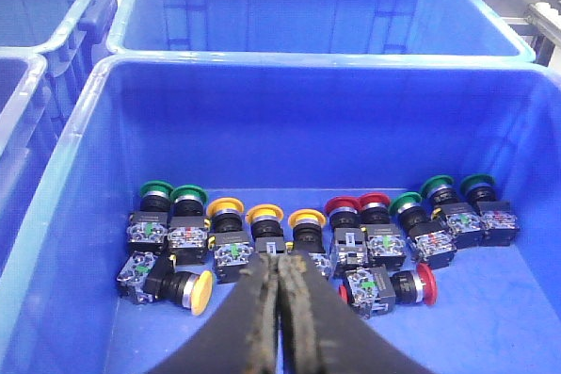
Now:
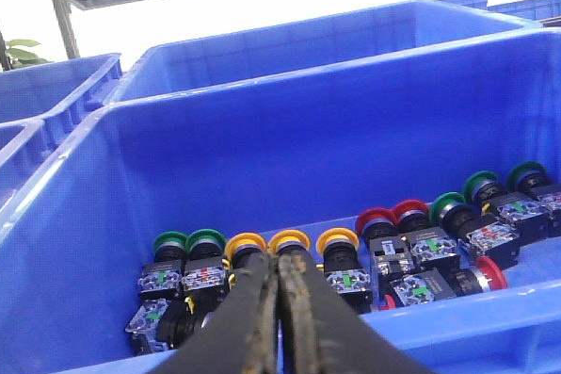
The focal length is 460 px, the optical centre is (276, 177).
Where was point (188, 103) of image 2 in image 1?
[195, 68]
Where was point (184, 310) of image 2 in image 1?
[168, 267]
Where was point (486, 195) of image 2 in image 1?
[439, 199]
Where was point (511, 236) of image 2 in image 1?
[450, 247]
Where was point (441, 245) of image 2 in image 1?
[393, 243]
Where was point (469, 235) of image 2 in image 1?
[417, 238]
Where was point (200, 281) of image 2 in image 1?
[184, 240]
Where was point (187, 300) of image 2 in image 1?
[172, 257]
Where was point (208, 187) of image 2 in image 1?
[198, 145]
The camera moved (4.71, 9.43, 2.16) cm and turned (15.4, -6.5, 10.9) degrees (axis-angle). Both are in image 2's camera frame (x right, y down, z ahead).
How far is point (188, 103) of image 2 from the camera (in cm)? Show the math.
In image 1: (195, 68)
Lens distortion: small
Corrected for the turn = (195, 68) rotated by (-15.4, 6.5, -10.9) degrees = (242, 205)
Disparity in y = 205 - 103 = 102 px
Pixels from centre = 205 - 177 = 28 px
Depth = (focal length * move down - pixels from centre * move ahead) / disparity = (460 * 9.43 - 28 * 2.16) / 102 = (4337.8 - 60.48) / 102 = 4277.32 / 102 = 41.9 cm
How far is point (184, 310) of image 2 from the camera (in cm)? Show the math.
In image 1: (168, 267)
Lens distortion: small
Corrected for the turn = (168, 267) rotated by (-15.4, 6.5, -10.9) degrees = (247, 418)
Disparity in y = 418 - 310 = 108 px
Pixels from centre = 418 - 177 = 241 px
Depth = (focal length * move down - pixels from centre * move ahead) / disparity = (460 * 9.43 - 241 * 2.16) / 108 = (4337.8 - 520.56) / 108 = 3817.24 / 108 = 35.3 cm
